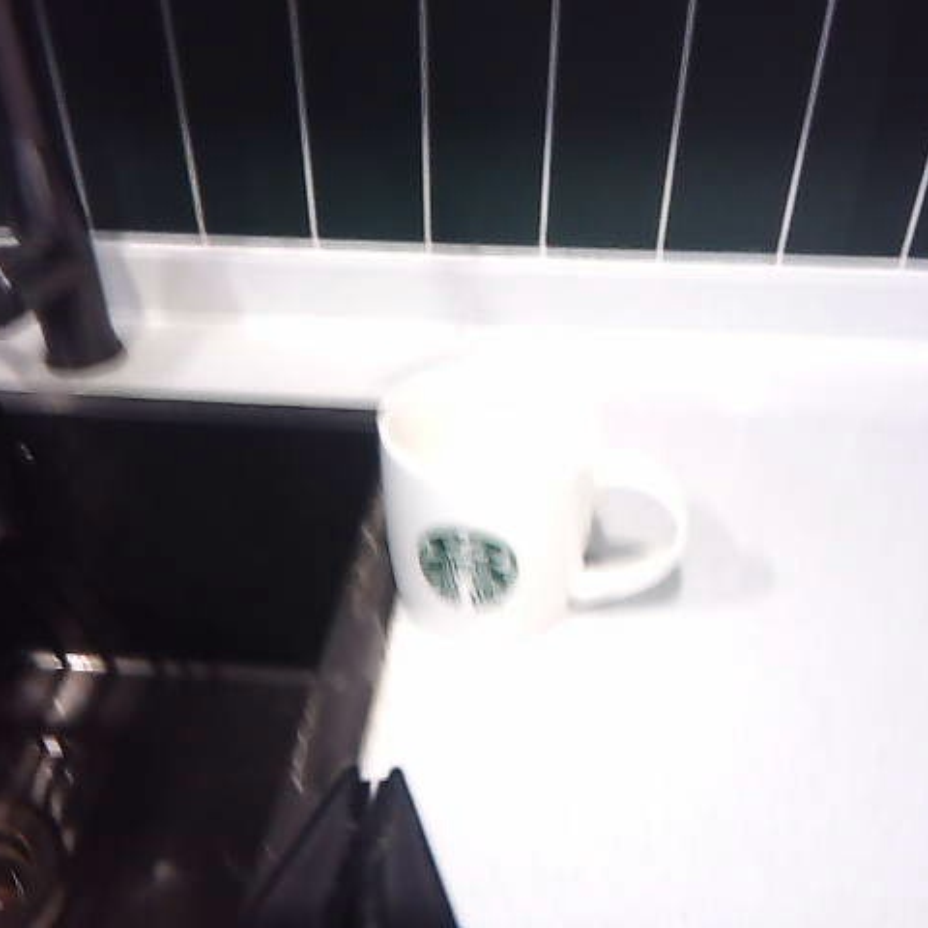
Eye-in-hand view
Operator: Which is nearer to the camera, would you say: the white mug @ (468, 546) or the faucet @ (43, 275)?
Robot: The white mug sits closer.
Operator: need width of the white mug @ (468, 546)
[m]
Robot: Around 0.11 m, I'd say.
